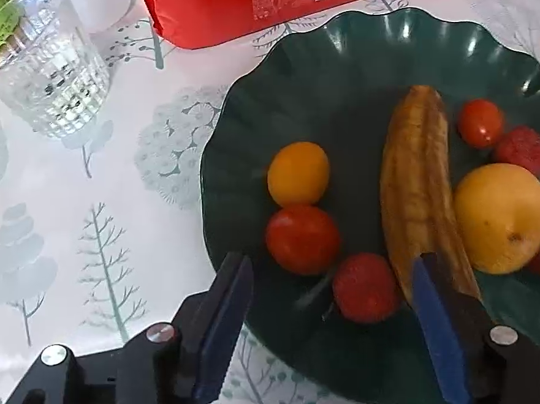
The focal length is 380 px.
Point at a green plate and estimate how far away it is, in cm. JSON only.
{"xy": [330, 84], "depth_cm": 23.0}
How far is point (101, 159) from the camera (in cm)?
21.9
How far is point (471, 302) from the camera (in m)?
0.090
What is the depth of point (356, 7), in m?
0.279
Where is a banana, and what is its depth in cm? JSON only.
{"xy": [415, 190], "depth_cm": 16.4}
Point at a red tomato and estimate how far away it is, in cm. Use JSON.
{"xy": [300, 234], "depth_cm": 16.9}
